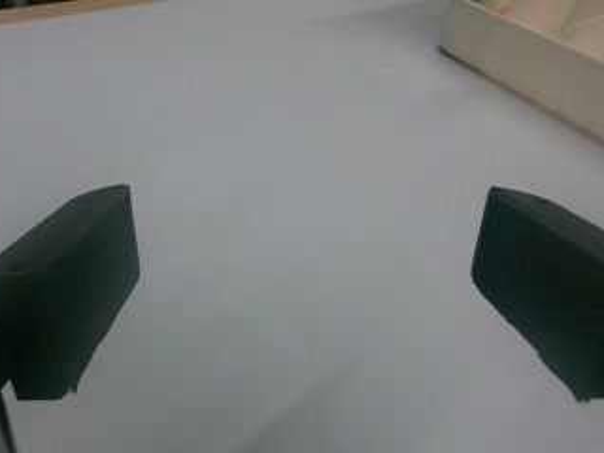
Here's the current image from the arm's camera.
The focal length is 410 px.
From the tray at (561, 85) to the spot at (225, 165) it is ten inches.
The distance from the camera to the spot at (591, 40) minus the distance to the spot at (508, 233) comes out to ten inches.
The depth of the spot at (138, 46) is thirteen inches.
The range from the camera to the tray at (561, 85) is thirteen inches.
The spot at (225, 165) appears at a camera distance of nine inches.
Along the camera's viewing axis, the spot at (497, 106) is thirteen inches out.
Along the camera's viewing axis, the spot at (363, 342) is seven inches out.
